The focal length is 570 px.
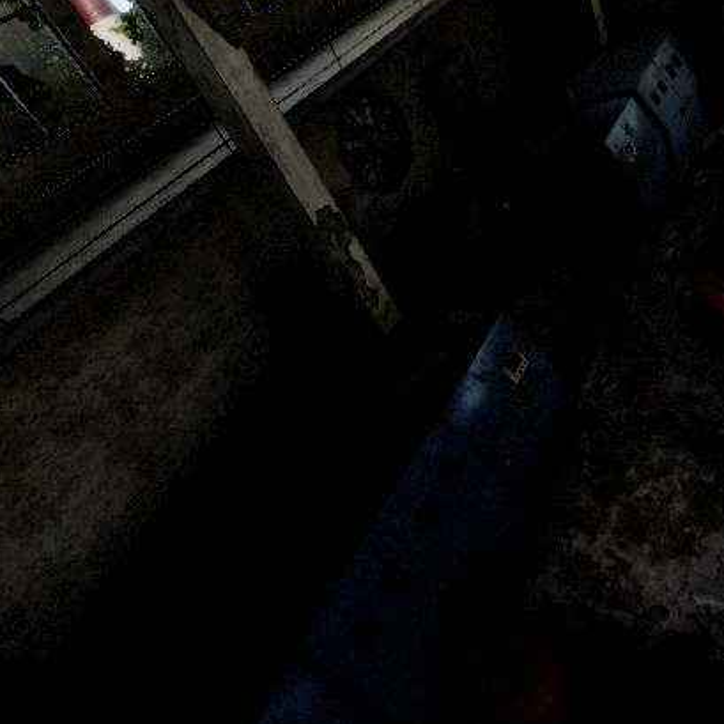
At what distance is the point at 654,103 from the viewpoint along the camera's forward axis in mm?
8204

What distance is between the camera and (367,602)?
448 centimetres

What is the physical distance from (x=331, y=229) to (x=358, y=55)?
278 centimetres

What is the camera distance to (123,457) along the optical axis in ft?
28.8

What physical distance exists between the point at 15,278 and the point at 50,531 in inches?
135

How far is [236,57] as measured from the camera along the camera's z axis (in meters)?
6.04

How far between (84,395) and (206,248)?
2768 mm

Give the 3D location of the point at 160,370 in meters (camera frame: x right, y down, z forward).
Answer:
(-2.92, 0.09, 9.01)

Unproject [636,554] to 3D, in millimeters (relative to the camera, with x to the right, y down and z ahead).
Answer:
(2610, 1806, 5152)

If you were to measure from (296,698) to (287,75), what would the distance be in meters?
9.11

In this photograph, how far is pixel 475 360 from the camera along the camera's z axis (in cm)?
557

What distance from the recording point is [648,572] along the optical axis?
16.4 feet

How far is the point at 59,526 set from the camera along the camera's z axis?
8.30 m

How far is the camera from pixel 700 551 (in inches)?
191

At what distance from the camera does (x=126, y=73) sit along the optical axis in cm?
2086

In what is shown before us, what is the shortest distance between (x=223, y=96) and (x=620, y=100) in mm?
6006

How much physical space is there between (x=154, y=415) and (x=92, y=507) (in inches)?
56.4

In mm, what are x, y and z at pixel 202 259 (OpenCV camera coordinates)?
(-2426, -1663, 9301)
